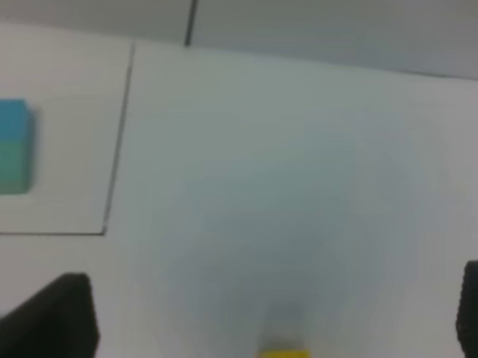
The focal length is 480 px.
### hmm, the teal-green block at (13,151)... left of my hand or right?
I'm going with left.

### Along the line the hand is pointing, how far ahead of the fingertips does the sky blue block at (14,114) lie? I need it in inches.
13.3 in forward.

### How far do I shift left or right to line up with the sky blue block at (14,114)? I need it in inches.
Something like 8.4 in left.

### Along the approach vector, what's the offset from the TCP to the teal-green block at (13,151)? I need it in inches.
The teal-green block at (13,151): 12.5 in.

